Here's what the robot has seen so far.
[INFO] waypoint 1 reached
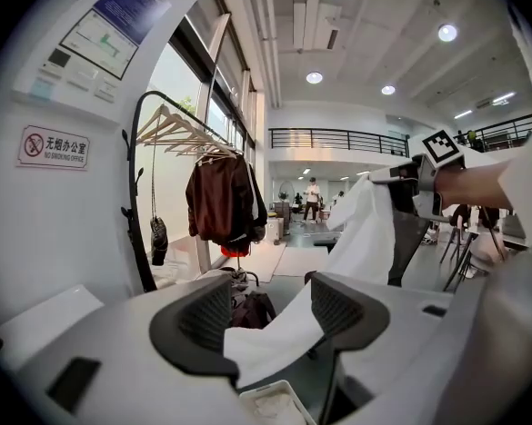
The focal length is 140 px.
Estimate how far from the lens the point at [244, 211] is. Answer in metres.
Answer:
1.00 m.
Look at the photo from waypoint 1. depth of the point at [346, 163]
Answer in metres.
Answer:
4.43 m.
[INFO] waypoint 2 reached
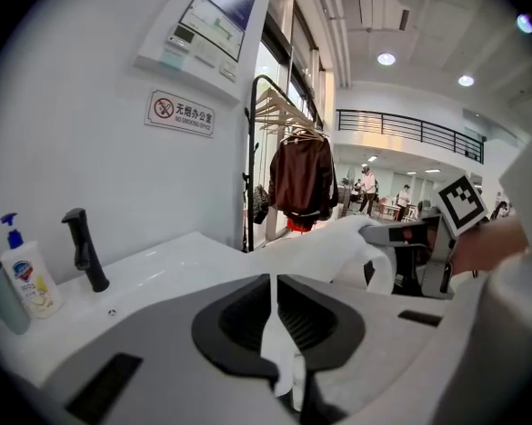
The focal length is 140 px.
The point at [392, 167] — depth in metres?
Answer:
3.59 m.
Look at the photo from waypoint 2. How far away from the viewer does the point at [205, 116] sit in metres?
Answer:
0.43 m.
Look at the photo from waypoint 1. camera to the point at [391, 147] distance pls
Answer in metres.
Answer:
3.89 m.
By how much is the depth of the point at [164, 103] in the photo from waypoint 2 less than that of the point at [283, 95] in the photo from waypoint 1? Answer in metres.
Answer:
4.03 m.
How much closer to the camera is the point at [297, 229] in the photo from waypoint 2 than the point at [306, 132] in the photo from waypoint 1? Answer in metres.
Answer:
2.84 m.
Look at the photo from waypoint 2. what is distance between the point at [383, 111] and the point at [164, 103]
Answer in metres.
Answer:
5.87 m.
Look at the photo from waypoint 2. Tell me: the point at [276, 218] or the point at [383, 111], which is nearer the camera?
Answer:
The point at [276, 218].
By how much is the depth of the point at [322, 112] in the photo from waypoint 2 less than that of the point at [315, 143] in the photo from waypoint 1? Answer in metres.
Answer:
1.41 m.
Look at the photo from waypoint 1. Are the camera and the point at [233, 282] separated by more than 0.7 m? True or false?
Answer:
True.
